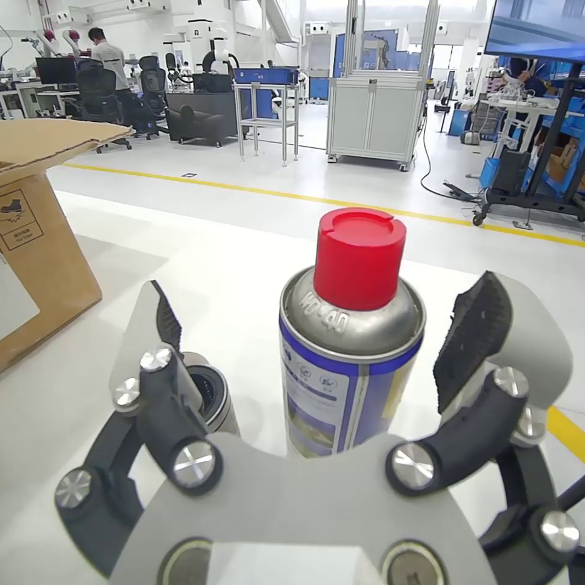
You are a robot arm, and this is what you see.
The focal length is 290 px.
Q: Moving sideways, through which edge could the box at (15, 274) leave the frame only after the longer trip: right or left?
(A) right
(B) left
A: (A) right
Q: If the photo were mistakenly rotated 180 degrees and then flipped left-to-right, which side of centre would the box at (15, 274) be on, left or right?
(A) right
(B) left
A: (B) left
